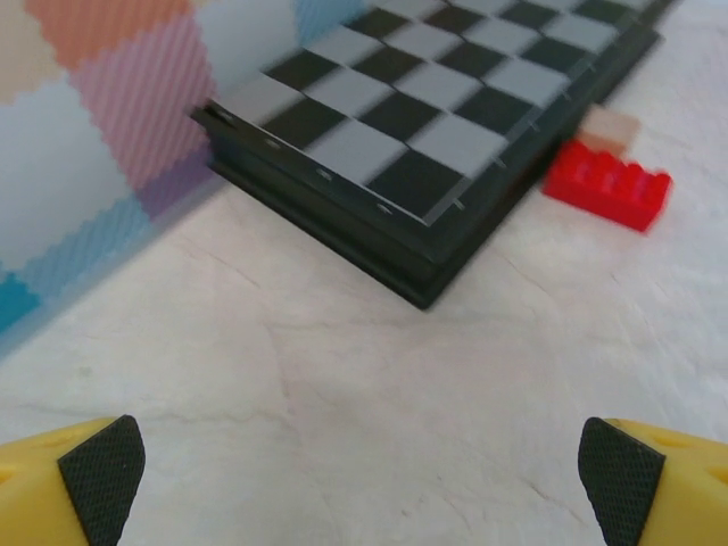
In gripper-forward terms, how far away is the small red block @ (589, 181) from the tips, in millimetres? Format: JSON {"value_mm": 188}
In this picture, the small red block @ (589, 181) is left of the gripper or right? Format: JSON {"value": "right"}
